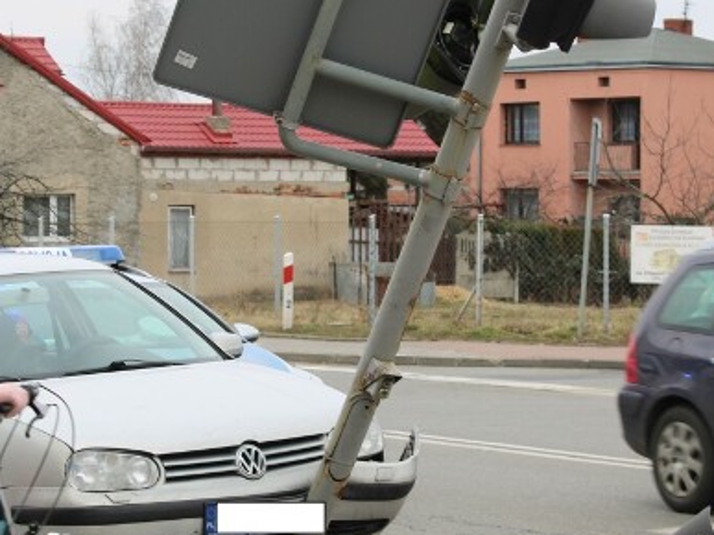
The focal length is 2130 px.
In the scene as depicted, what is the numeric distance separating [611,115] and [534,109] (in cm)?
288

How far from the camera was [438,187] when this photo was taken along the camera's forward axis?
722cm

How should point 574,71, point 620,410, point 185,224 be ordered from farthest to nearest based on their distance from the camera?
point 574,71 → point 185,224 → point 620,410

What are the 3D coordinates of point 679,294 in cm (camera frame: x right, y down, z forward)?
(210, 17, 1388)

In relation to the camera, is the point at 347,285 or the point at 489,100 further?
the point at 347,285

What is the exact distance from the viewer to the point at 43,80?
50.2 metres

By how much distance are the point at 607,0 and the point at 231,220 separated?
1676 inches

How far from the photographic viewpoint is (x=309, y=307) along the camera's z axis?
4125 centimetres

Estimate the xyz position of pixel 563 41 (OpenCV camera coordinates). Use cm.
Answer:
(68, -74, 697)

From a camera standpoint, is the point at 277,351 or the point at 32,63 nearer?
the point at 277,351

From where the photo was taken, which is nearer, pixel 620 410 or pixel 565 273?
pixel 620 410

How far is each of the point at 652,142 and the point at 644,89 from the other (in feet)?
6.56

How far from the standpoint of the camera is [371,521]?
8.76 m

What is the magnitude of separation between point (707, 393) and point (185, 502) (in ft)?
19.2

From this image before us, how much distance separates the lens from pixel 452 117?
23.4ft

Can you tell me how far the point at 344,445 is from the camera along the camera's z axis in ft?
25.3

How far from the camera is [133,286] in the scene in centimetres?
1030

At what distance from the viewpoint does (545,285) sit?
43.2m

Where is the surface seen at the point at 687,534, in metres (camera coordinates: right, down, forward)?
(1.60, 1.29, 10.29)

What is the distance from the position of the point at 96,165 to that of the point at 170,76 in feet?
145

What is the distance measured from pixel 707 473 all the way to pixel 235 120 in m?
40.7

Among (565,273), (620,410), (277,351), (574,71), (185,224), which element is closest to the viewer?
(620,410)

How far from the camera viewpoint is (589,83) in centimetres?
7222
